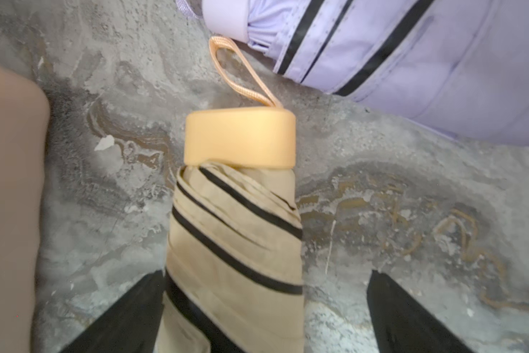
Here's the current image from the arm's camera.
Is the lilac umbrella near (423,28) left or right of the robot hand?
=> Right
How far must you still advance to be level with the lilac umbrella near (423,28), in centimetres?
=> 3.2 cm
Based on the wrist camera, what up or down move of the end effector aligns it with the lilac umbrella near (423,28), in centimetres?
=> 8.5 cm up
